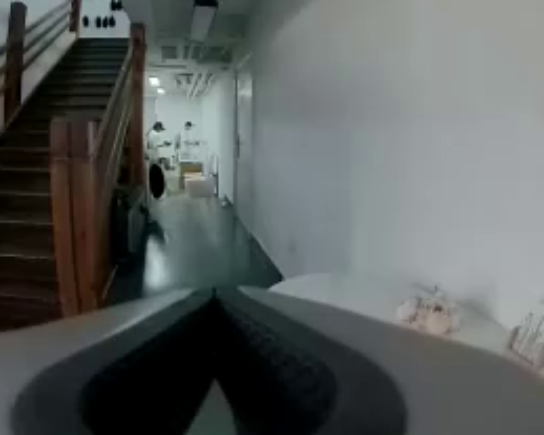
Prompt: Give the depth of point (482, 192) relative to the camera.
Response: 34.9in

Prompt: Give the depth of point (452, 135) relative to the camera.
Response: 37.8in

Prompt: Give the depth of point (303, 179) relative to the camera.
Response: 86.1in

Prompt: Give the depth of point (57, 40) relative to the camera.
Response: 140.9in

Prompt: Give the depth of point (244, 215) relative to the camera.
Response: 161.5in

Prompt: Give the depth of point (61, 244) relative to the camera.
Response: 47.0in

